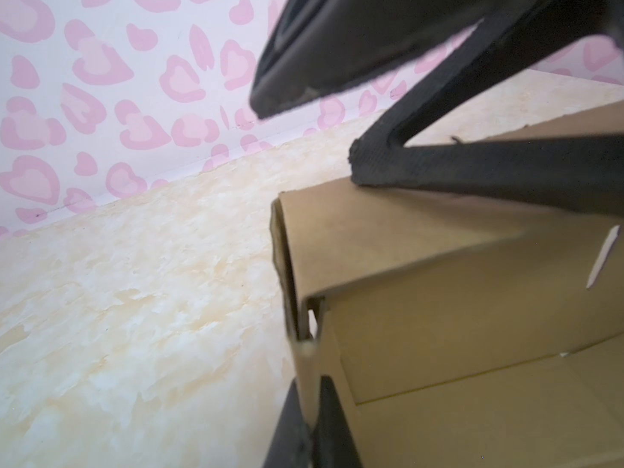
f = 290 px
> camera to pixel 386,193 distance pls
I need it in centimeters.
8.1 cm from the camera.
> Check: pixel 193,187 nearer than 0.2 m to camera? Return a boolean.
false
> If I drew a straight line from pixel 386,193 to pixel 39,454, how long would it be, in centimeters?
28.2 cm
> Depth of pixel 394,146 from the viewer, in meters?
Maybe 0.081 m.
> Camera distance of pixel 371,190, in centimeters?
Close to 8.3 cm.
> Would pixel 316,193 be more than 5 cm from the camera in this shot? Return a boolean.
true
